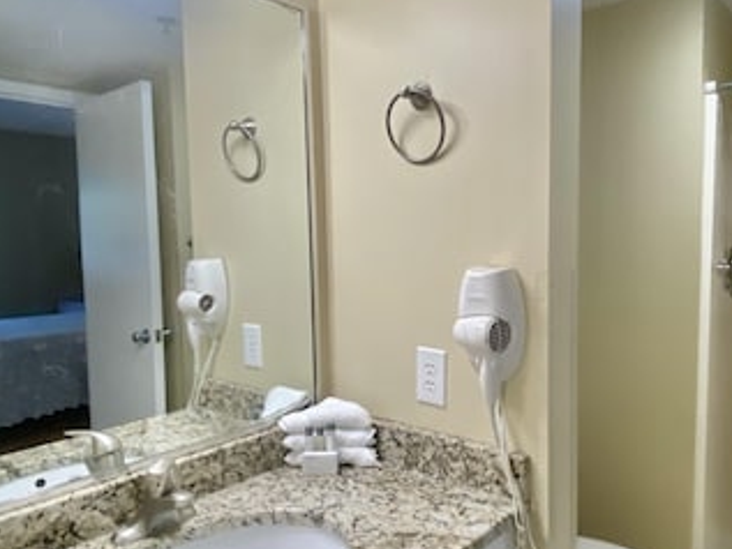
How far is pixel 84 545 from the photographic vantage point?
1.12 m

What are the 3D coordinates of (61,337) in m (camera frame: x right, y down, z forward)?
(-0.55, 0.12, 1.20)

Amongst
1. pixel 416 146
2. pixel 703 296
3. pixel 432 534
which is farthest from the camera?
pixel 703 296

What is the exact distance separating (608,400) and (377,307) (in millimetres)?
1226

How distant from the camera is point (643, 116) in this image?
2.05 metres

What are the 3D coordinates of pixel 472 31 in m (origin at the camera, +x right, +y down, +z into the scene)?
(0.23, -0.50, 1.25)

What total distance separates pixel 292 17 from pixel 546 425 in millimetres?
1114

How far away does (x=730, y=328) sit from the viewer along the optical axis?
221cm

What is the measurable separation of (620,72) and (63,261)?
184 centimetres

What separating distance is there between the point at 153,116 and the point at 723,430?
2.20 meters

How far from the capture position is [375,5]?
1.43 m

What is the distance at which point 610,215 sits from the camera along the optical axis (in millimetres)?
2163

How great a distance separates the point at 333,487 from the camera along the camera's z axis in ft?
4.31

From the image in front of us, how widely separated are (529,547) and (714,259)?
4.27 feet

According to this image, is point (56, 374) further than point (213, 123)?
No

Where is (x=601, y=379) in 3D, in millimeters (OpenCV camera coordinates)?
(906, 400, 2226)

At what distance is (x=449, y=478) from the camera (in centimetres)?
132

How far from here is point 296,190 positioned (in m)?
1.54

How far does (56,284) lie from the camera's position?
1191 millimetres

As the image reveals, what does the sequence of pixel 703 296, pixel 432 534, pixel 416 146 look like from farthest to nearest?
pixel 703 296 > pixel 416 146 > pixel 432 534

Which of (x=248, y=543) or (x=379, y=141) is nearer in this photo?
(x=248, y=543)

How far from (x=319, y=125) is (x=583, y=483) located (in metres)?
1.72

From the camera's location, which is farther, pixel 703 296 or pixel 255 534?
pixel 703 296
